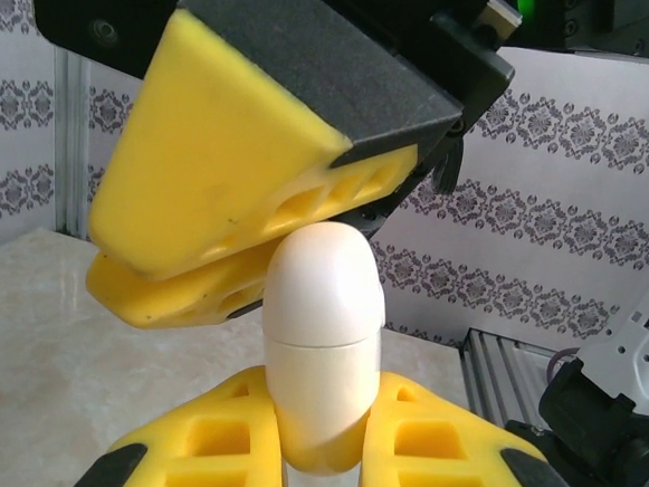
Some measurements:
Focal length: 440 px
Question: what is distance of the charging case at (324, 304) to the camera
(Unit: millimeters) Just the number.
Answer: 71

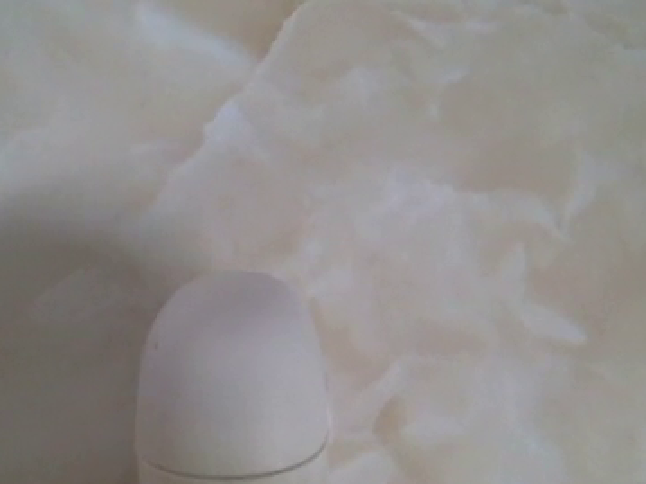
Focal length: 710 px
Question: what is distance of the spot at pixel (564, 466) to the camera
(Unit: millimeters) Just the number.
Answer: 145

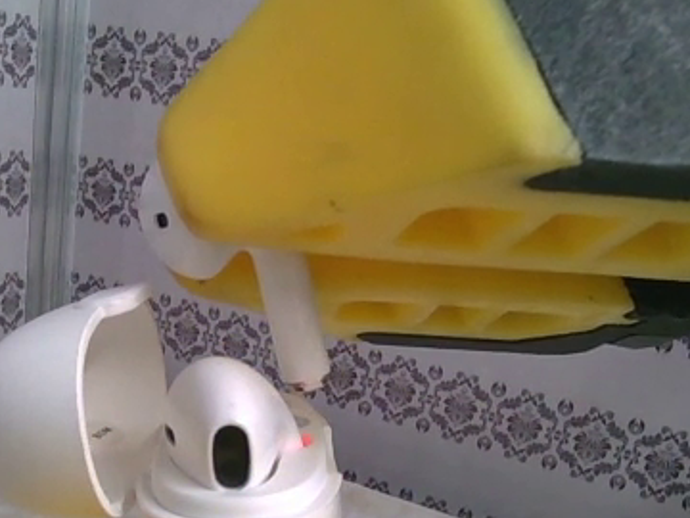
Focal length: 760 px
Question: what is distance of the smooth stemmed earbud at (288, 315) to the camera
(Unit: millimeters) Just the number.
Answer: 93

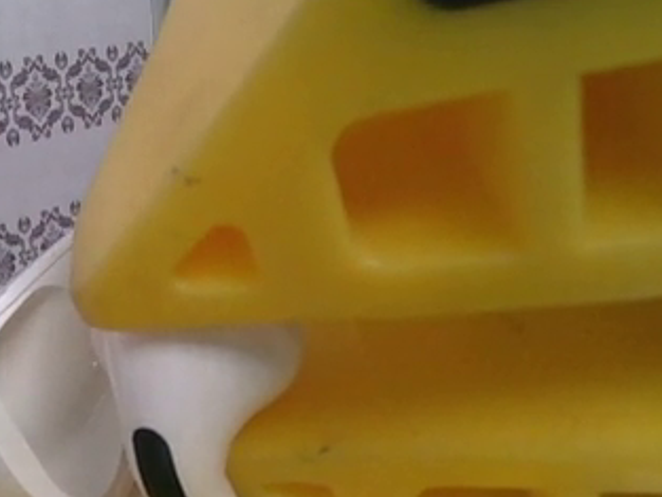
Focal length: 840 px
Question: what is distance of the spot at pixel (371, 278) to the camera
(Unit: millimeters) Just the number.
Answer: 52

